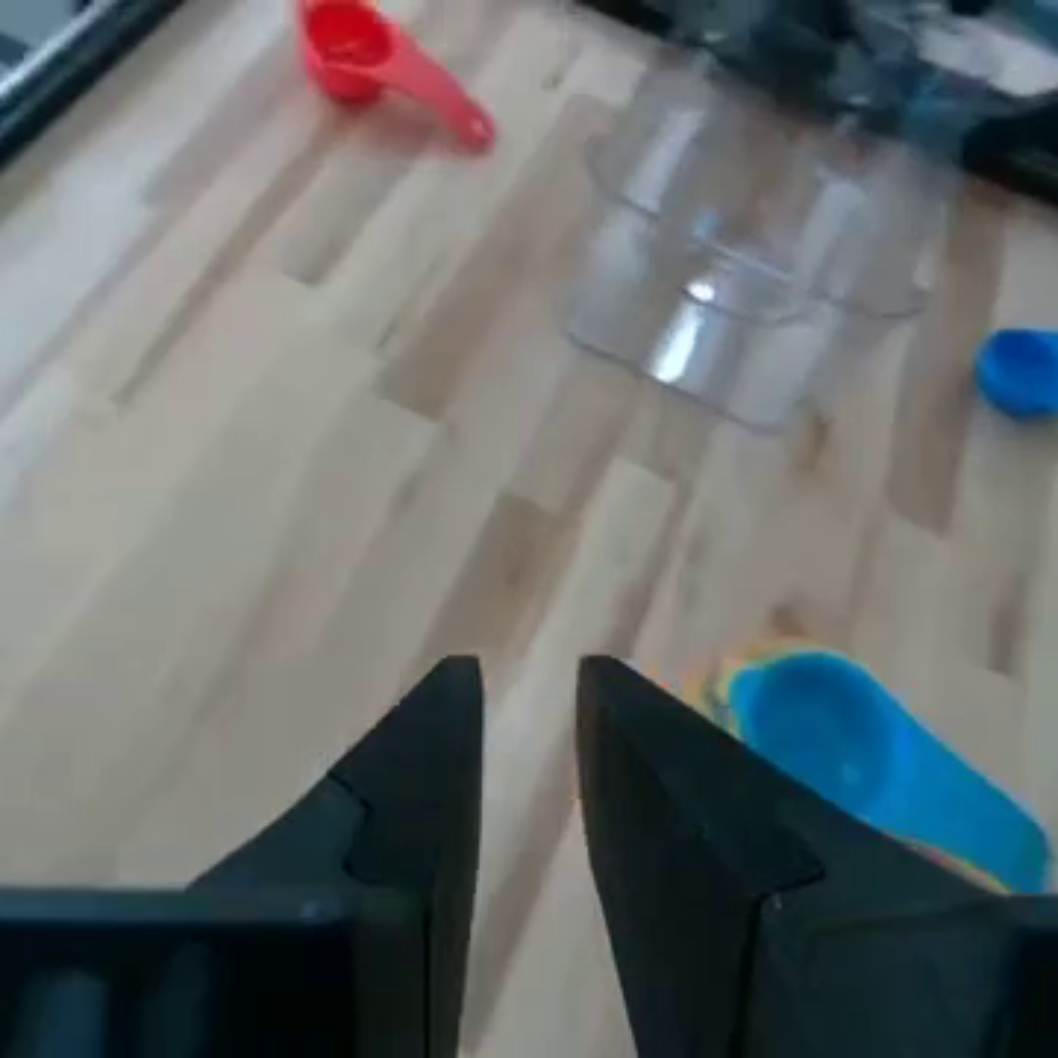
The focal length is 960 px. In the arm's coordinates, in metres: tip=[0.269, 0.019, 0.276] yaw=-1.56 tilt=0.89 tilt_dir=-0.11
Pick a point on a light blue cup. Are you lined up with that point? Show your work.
Light blue cup: at (821, 721)
Where the gripper would land if lowered vertically: (365, 979)
Gap right in the image ≈ 0.171 m
Gap up in the image ≈ 0.089 m
Image right, in the arm's axes = (cos(yaw), sin(yaw)) = (cos(-1.56), sin(-1.56)) = (0.011, -1.000)
Image up, in the arm's axes = (-sin(yaw), cos(yaw)) = (1.000, 0.011)
Move = gap right * image right + gap up * image up = 0.171 * (0.011, -1.000) + 0.089 * (1.000, 0.011) = (0.091, -0.170) m
New position = tip + move = (0.269, 0.019) + (0.091, -0.170) = (0.360, -0.151) m
Distance to move = sqrt(0.091^2 + (-0.170)^2) = 0.193 m
Lined up (within 0.02 m)? 0.193 >= 0.02, so no
